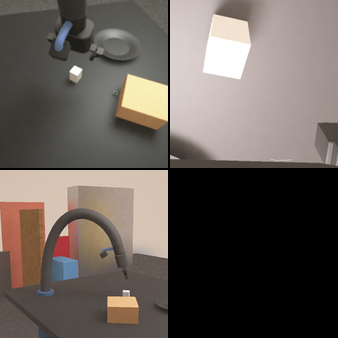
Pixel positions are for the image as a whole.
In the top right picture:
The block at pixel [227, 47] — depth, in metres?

0.190 m

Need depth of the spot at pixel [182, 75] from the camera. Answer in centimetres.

25.3 cm

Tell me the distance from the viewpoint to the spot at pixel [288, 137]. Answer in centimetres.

31.4 cm

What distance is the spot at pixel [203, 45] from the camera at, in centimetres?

23.5 cm

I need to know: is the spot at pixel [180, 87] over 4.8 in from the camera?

Yes

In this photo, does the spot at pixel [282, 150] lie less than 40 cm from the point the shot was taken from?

Yes

